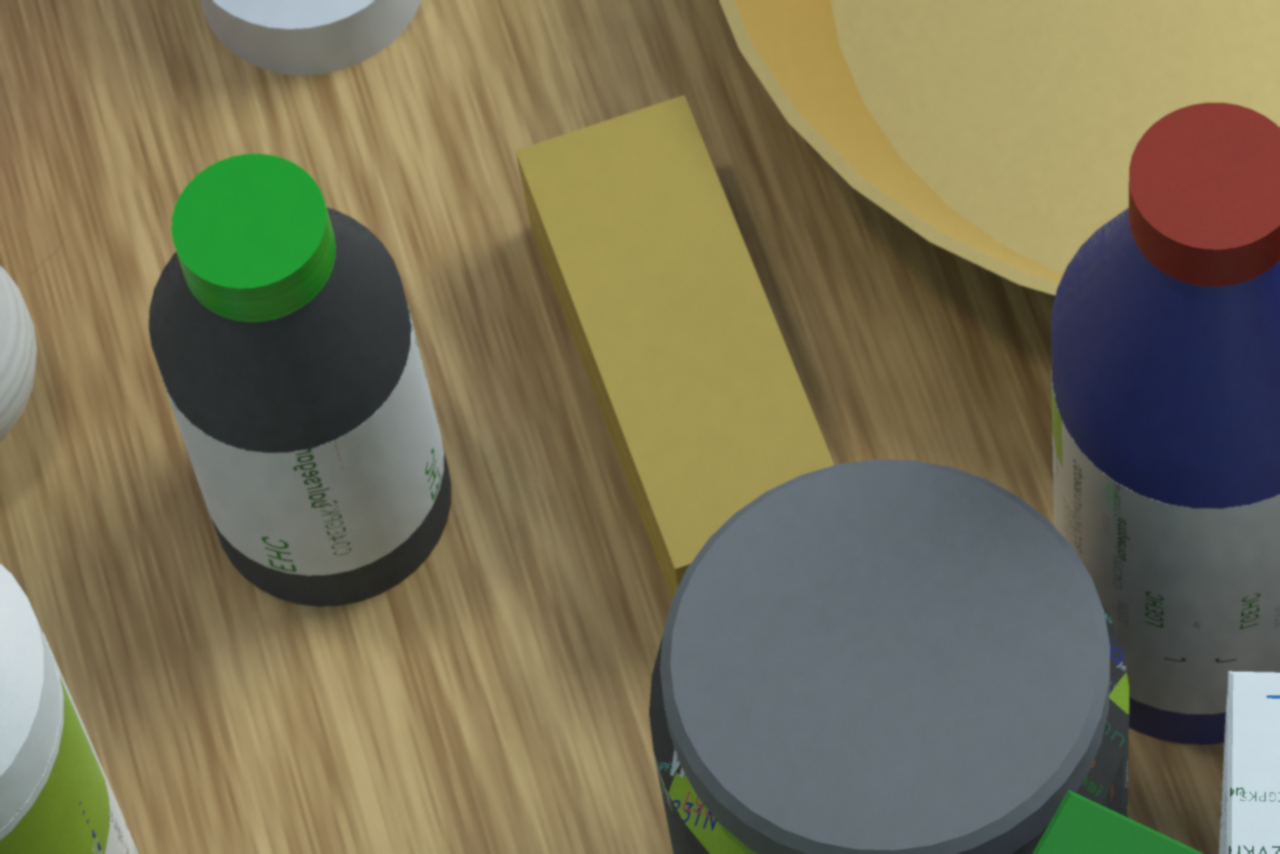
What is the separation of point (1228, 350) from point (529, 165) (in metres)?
0.212

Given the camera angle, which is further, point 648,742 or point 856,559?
point 648,742

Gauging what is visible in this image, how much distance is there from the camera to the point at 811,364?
1.042 meters

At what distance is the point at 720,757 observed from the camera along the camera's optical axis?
86.5cm

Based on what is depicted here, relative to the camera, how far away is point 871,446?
3.384ft

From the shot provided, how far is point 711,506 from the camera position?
99.2cm

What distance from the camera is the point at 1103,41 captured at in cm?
107.0

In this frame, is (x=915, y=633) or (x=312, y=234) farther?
(x=312, y=234)

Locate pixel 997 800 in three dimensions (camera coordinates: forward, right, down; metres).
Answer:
(0.856, 0.063, 0.065)

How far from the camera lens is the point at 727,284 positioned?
101.6cm

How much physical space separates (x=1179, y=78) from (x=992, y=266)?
0.091 meters

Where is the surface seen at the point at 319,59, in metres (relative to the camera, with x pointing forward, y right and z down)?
(1.082, -0.071, -0.081)

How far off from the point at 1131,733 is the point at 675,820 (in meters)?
0.140

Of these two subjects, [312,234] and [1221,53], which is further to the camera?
[1221,53]

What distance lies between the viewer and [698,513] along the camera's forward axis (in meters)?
0.992

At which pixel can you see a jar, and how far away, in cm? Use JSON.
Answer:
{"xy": [885, 673], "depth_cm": 87.0}

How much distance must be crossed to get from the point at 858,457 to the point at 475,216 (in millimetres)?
104

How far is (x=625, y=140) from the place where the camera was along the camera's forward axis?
1035 millimetres
